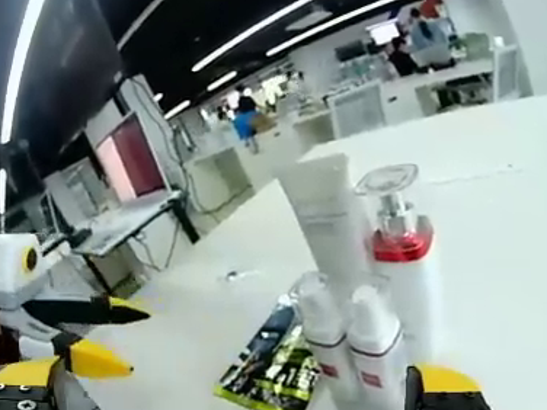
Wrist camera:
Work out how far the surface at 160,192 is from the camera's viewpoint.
About 767 mm
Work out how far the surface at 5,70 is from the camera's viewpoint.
About 2012 mm
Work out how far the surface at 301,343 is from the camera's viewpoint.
About 299 mm
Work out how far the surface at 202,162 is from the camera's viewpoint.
About 3695 mm
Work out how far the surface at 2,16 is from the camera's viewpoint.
About 1408 mm
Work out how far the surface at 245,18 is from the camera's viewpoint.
About 4244 mm
